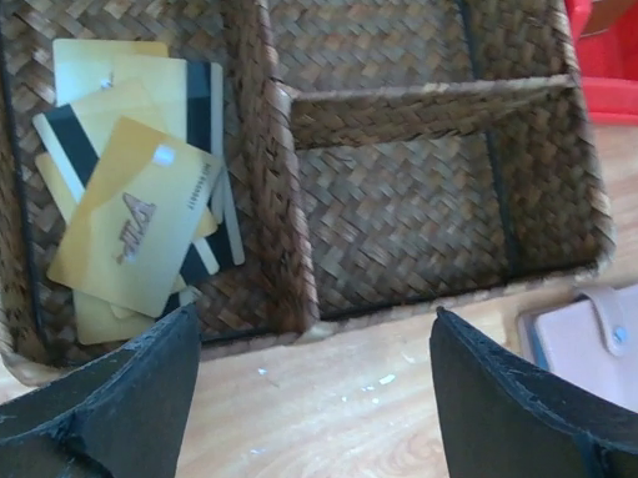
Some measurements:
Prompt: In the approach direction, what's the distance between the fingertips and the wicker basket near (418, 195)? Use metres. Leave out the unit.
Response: 0.145

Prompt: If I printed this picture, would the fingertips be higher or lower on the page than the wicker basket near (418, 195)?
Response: lower

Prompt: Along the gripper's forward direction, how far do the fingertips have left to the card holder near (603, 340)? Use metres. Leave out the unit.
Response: 0.085

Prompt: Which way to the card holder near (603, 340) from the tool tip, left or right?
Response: right

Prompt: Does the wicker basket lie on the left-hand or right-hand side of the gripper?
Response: right

